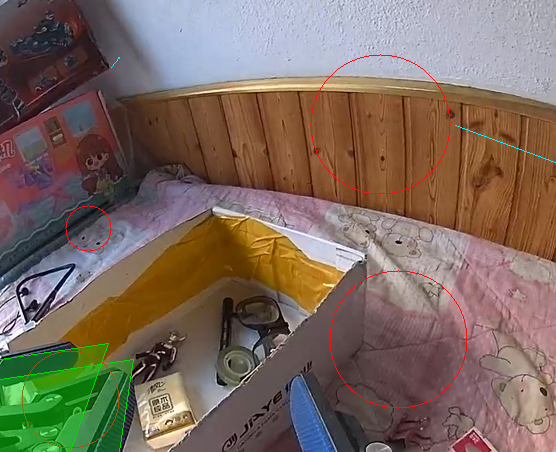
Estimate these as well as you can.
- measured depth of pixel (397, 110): 0.526m
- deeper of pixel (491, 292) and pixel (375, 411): Pixel (491, 292)
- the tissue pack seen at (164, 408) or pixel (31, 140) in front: The tissue pack seen at (164, 408)
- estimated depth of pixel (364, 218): 0.614m
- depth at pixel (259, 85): 0.640m
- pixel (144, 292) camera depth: 0.413m
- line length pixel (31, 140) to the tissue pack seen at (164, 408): 0.695m
